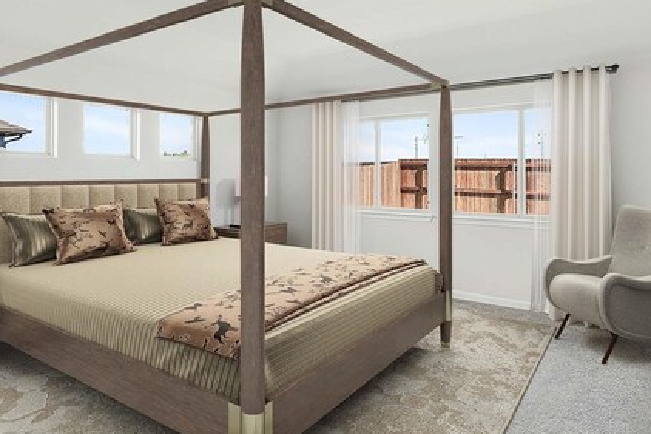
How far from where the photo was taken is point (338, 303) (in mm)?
2412

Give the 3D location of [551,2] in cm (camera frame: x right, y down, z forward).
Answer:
(165, -157, 323)

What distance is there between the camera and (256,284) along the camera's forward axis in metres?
1.68

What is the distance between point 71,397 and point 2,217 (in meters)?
1.52

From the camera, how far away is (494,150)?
14.7 feet

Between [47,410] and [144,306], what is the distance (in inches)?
34.0

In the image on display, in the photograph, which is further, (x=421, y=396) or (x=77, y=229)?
(x=77, y=229)

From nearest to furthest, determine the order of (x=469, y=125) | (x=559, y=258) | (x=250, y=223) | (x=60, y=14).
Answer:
(x=250, y=223), (x=60, y=14), (x=559, y=258), (x=469, y=125)

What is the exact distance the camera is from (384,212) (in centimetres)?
516

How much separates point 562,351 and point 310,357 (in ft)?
7.15

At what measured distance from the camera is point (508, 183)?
14.7 ft

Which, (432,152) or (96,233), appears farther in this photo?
(432,152)

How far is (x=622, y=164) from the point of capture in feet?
12.6

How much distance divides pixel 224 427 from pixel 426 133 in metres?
3.78

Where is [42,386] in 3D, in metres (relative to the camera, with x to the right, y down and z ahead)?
(-1.67, 0.99, 2.77)

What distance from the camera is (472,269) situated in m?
4.62

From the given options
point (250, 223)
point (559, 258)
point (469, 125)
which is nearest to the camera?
point (250, 223)

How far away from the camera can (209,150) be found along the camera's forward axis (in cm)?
486

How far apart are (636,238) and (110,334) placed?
3.63 m

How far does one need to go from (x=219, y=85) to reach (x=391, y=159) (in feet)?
6.96

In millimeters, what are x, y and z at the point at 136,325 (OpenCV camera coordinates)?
(-871, 490, 2151)

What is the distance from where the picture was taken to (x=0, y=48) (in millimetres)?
3377
